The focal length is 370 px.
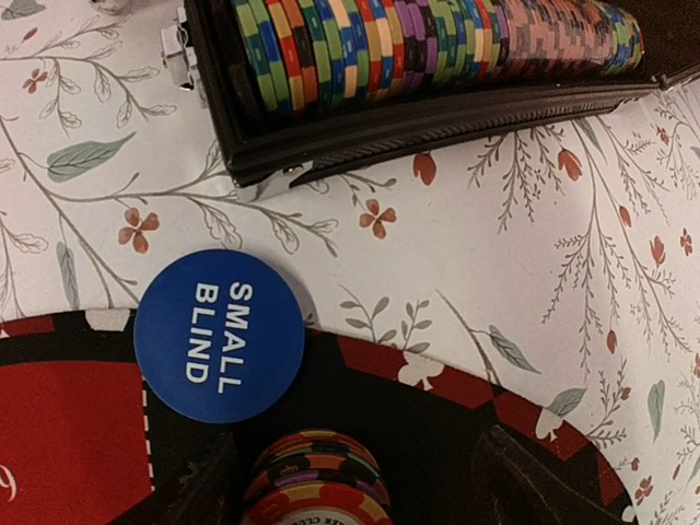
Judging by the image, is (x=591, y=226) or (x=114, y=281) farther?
(x=591, y=226)

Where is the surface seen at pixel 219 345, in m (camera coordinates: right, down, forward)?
(-0.036, 0.023, 0.096)

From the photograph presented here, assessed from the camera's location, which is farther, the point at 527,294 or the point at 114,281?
the point at 527,294

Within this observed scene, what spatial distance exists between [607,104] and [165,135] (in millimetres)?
188

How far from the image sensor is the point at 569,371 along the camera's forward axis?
4.92 inches

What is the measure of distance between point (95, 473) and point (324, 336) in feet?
0.284

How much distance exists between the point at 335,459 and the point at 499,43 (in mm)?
127

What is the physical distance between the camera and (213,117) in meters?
0.080

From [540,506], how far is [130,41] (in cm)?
19.1

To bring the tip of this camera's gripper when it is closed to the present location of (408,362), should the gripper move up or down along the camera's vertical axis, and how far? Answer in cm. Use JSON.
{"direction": "up", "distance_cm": 2.1}

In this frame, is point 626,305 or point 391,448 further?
point 626,305

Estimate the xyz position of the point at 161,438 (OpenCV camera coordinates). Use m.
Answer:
(-0.055, 0.052, 0.091)

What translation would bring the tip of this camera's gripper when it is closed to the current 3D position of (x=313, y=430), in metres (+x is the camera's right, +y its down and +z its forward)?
(-0.012, -0.004, 0.006)

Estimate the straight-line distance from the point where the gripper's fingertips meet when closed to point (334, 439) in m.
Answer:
0.007

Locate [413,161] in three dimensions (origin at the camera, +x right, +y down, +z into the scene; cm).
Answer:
(2.2, -3.4, 12.5)

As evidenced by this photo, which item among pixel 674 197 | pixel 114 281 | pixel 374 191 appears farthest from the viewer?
pixel 674 197

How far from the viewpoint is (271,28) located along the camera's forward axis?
0.074 meters

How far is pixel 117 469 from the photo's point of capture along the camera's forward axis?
0.279 ft

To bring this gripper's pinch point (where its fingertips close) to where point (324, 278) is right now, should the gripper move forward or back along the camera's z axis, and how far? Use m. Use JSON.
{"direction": "forward", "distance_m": 0.018}

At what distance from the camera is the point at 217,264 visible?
3.95 inches

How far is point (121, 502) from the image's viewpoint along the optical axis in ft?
0.273

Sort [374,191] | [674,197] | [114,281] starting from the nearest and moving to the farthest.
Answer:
[114,281], [374,191], [674,197]

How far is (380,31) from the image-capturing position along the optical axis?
0.082 metres

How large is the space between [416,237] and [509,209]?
41 millimetres

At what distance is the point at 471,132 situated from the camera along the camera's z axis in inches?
4.85

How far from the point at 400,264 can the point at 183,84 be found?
9.0 centimetres

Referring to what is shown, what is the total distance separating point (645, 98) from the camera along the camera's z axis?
0.175 meters
